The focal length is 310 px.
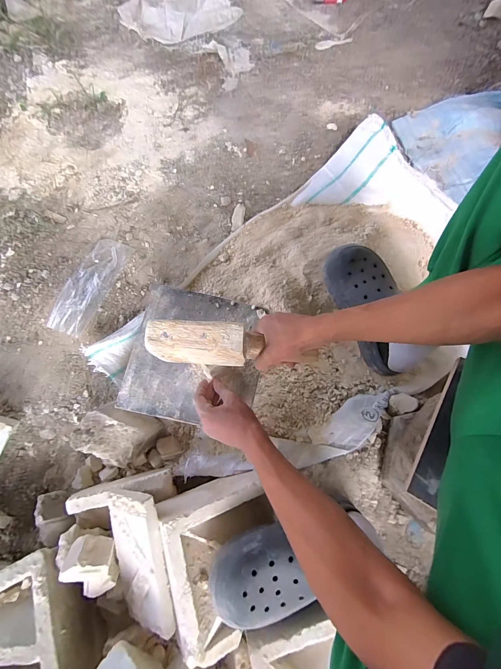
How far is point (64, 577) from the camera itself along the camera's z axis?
445 mm

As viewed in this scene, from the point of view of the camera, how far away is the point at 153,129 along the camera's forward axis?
80.4cm

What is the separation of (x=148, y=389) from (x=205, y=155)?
0.61 m

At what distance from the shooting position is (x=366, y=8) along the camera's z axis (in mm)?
908

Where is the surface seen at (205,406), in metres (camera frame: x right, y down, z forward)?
(-0.071, 0.112, 0.482)

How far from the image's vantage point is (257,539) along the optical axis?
0.45 meters

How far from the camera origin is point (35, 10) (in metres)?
0.89

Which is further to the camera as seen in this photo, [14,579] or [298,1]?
[298,1]

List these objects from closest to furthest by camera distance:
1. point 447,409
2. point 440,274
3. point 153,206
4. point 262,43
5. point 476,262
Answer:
point 476,262, point 440,274, point 447,409, point 153,206, point 262,43

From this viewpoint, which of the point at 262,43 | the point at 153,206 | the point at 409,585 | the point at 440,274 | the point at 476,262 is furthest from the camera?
the point at 262,43

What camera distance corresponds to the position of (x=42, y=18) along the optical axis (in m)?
0.89

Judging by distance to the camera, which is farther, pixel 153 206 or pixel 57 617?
pixel 153 206

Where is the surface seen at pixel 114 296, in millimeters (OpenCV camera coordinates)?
(-307, -86, 694)

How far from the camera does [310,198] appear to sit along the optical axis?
2.435 ft

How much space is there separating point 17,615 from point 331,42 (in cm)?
143.7

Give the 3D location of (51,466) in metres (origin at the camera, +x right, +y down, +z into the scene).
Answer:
(-0.399, 0.264, 0.618)

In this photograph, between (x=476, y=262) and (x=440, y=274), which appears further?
(x=440, y=274)

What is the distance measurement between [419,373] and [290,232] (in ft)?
1.33

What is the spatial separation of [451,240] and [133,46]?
1.02 meters

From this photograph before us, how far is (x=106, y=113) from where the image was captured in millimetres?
822

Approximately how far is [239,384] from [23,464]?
1.531 ft

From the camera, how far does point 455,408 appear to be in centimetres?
42.0

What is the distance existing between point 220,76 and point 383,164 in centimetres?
51.7
